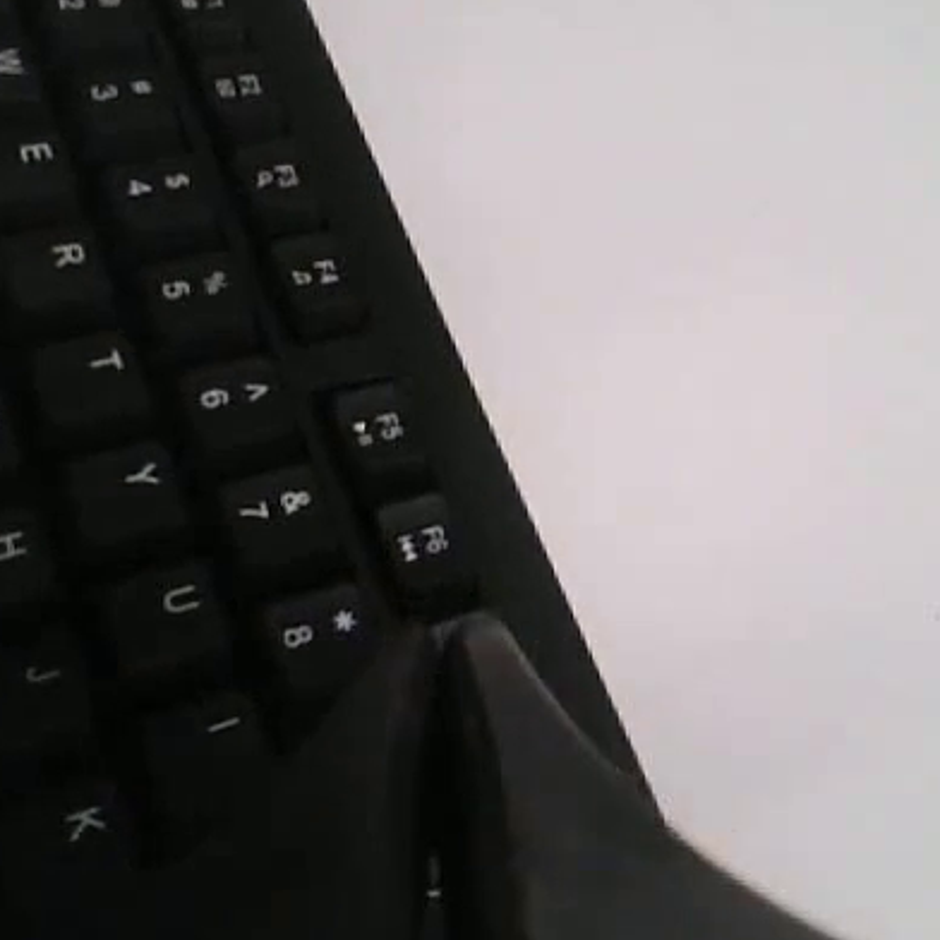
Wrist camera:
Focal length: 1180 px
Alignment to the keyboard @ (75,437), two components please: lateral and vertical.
It needs 2.0 inches left and 0.6 inches up.
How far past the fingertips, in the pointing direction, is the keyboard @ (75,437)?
About 2.2 inches.
